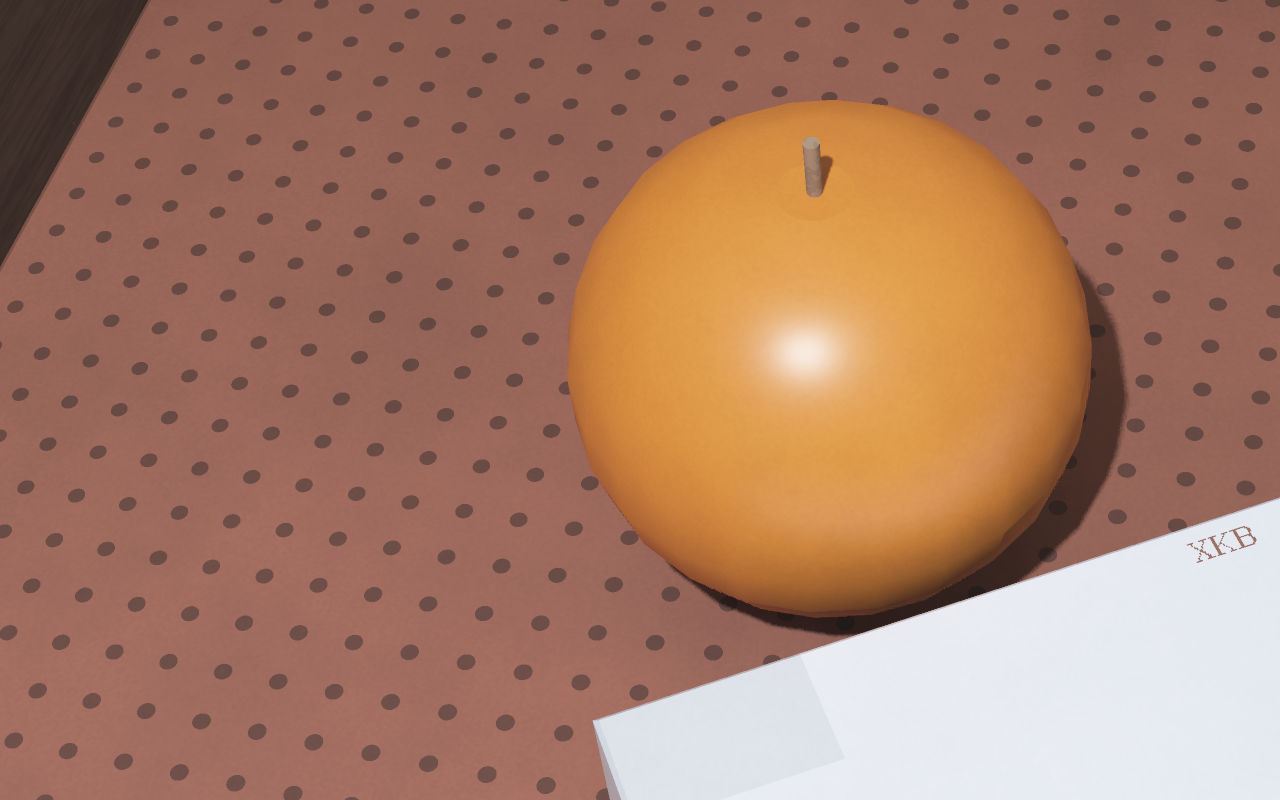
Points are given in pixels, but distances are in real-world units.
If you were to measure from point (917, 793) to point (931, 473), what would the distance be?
47 mm

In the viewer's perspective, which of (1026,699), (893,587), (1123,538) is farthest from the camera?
(1123,538)

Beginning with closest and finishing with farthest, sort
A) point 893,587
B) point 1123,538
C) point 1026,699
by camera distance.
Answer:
point 1026,699
point 893,587
point 1123,538

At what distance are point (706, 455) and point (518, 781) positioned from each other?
0.226 ft

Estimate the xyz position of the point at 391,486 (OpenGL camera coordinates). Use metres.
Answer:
(-0.043, -0.015, -0.464)

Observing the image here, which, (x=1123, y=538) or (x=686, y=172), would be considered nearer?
(x=686, y=172)

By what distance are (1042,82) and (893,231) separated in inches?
5.25

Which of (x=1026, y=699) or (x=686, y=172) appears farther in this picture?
(x=686, y=172)

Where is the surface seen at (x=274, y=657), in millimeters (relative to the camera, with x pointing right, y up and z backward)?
(-61, -43, -444)

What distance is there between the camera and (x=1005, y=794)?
36.9cm

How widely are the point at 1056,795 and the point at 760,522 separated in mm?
59

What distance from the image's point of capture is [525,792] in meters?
0.42

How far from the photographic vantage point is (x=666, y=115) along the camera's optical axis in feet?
1.69

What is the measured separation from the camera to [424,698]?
435mm

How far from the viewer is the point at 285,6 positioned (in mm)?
547

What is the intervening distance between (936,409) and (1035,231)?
3.6 centimetres

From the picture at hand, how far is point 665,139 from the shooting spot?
0.51m

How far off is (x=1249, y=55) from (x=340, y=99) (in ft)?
0.58

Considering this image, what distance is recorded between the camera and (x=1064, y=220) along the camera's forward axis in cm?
48.7

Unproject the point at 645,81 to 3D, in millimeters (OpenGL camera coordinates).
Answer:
(1, 63, -522)

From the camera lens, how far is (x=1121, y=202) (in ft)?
1.60

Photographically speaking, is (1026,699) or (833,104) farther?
(833,104)

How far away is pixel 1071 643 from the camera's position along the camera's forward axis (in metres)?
0.38
